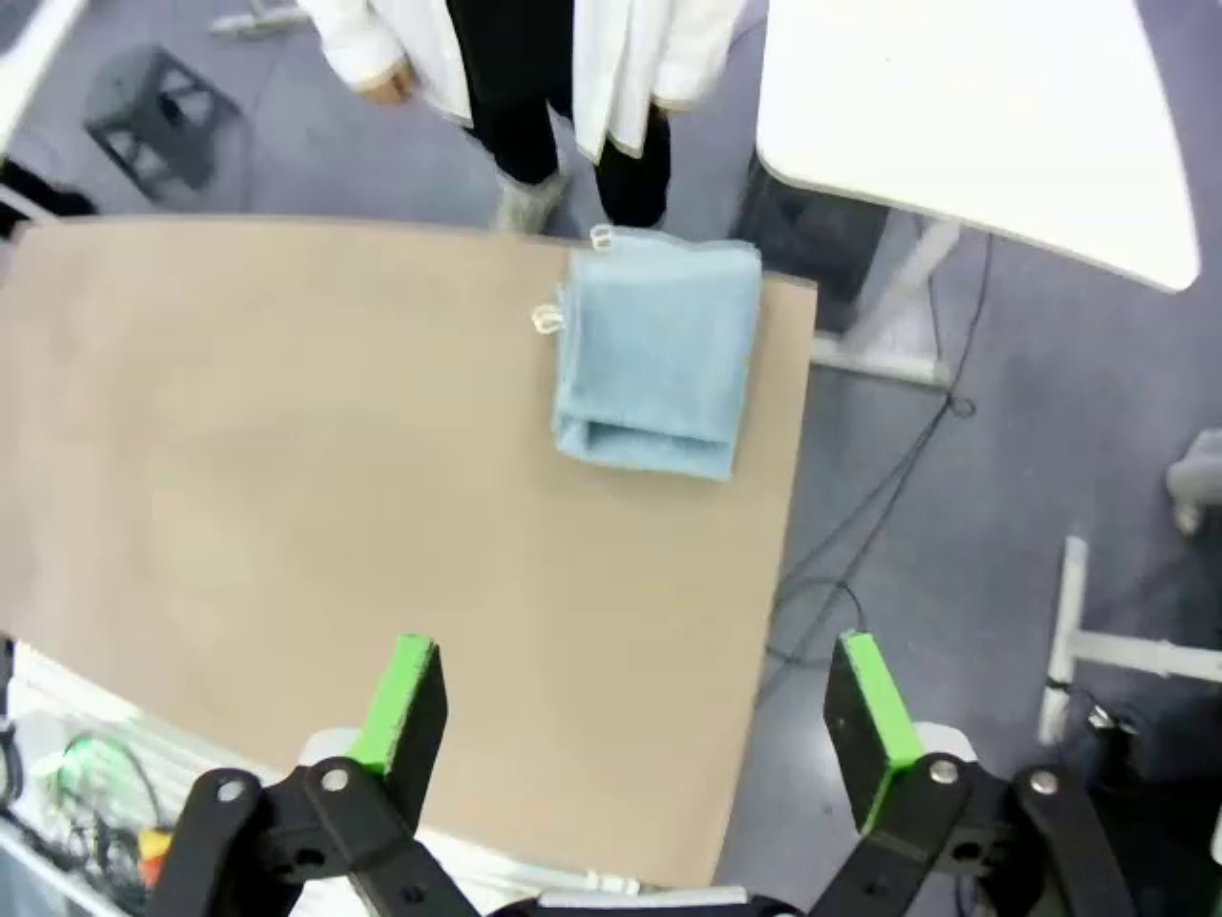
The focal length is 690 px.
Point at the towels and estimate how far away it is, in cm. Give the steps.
Position in the image: (657, 358)
Opposite edges: (558, 339), (749, 364)
Size in the image = √((749 − 558)² + (364 − 339)²) = 193 px
Actual size ≈ 18.0 cm
Distance = focal length × actual size ÷ size in the image = 690 × 18.0 ÷ 193 = 64.4 cm
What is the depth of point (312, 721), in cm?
63.3
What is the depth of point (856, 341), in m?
1.400
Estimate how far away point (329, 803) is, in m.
0.088
